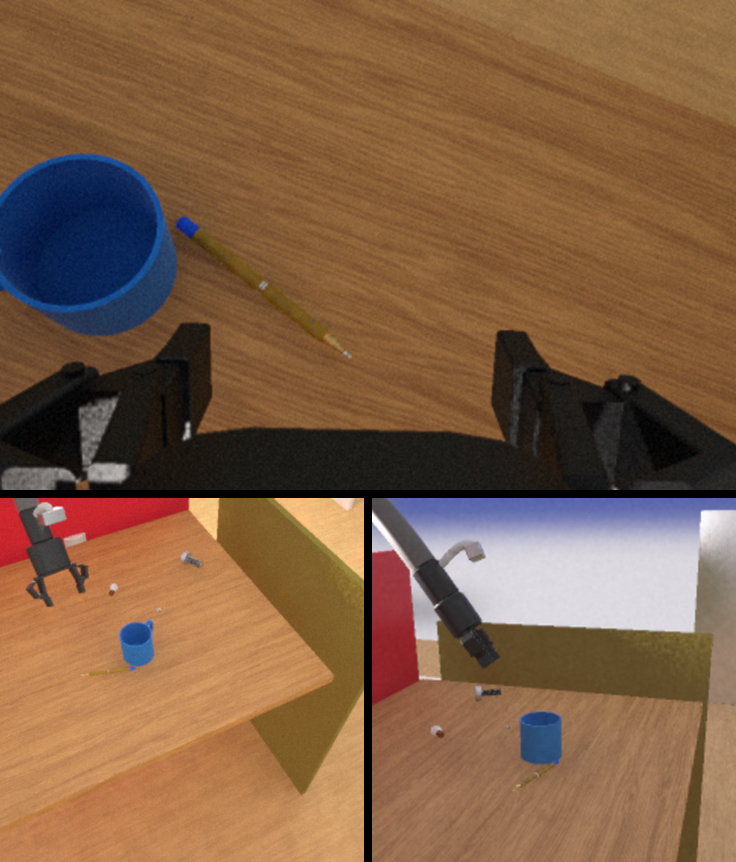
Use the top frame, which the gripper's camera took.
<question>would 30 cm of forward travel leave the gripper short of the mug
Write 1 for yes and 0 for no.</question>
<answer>0</answer>
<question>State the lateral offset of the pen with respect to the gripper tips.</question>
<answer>left by 6.0 cm</answer>
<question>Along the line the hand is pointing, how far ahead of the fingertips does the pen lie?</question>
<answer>20.6 cm</answer>
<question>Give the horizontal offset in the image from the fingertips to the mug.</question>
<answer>left by 16.8 cm</answer>
